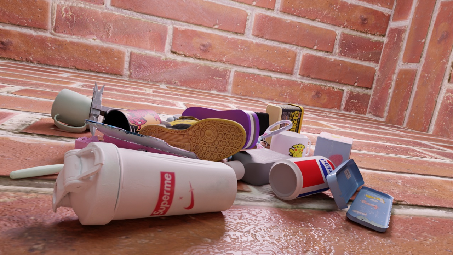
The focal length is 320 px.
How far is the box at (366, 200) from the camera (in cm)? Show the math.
Opposite edges: (329, 173), (387, 228)
Physical size across the view ≈ 14.7 cm
Size in the image = √((387 − 329)² + (228 − 173)²) = 80 px
Depth = focal length × physical size / size in the image = 320 × 14.7 / 80 = 58.8 cm
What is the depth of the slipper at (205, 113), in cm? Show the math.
Opposite edges: (186, 108), (255, 146)
Physical size across the view ≈ 18.3 cm
Size in the image = √((255 − 186)² + (146 − 108)²) = 79 px
Depth = focal length × physical size / size in the image = 320 × 18.3 / 79 = 74.1 cm
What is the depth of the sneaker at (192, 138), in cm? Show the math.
Opposite edges: (139, 132), (246, 132)
Physical size across the view ≈ 22.4 cm
Size in the image = 246 − 139 = 107 px
Depth = focal length × physical size / size in the image = 320 × 22.4 / 107 = 67.0 cm
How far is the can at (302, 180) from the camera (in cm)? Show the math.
Opposite edges: (268, 179), (334, 168)
Physical size across the view ≈ 12.3 cm
Size in the image = √((334 − 268)² + (179 − 168)²) = 67 px
Depth = focal length × physical size / size in the image = 320 × 12.3 / 67 = 58.7 cm
